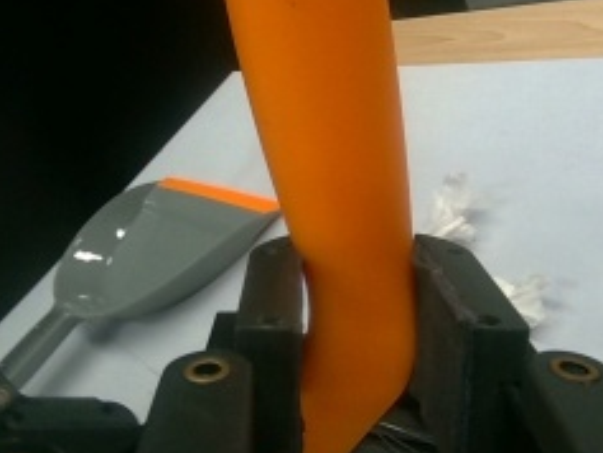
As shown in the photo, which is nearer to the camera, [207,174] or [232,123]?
[207,174]

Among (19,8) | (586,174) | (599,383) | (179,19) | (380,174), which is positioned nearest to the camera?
(599,383)

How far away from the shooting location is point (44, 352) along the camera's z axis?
0.415 metres

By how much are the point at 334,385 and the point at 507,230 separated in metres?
0.204

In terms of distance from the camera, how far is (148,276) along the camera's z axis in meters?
0.430

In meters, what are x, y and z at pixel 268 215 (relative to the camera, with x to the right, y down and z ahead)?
(-0.023, -0.007, 0.383)

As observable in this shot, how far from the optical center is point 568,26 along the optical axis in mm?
390

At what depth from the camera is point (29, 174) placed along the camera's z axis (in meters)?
0.670

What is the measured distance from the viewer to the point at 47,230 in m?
0.688

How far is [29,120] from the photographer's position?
668 millimetres

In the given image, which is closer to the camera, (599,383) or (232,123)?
(599,383)

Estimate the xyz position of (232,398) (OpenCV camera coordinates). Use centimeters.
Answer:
(-0.8, 2.1, 6.5)

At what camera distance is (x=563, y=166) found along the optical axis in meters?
0.285

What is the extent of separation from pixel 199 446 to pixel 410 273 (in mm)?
55

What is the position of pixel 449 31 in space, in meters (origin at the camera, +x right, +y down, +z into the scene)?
(0.121, -0.159, 0.458)

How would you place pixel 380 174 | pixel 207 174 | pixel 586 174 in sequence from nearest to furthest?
pixel 380 174, pixel 586 174, pixel 207 174

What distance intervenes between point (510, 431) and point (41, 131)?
2.325 feet

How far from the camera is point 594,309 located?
22.7 centimetres

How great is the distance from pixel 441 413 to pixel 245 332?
0.110ft

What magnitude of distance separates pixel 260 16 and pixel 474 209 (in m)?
0.238

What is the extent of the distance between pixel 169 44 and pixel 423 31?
1.362ft

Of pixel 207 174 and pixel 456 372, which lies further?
pixel 207 174

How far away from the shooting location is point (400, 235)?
94 mm
